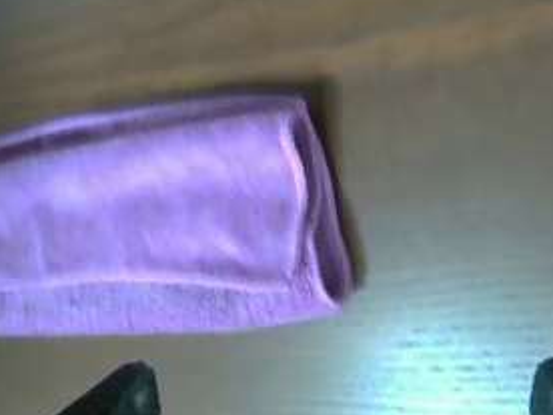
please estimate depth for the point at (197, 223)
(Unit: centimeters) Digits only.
31.9
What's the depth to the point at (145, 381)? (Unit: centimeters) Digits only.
9.2
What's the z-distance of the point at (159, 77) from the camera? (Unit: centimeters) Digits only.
32.2
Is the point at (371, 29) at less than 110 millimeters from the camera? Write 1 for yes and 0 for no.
0
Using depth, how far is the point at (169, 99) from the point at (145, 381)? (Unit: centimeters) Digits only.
24.3
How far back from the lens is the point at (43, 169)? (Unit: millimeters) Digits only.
360
